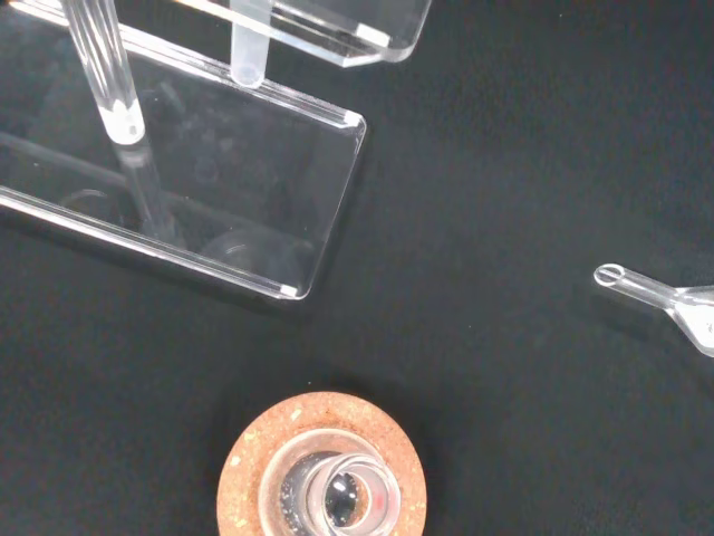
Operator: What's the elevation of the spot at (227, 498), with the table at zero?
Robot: Its height is 0.024 meters.
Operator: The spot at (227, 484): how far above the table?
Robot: Its height is 0.024 meters.
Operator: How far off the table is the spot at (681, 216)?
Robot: Its height is 0.000 meters.
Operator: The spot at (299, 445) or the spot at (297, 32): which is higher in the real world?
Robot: It's the spot at (297, 32).
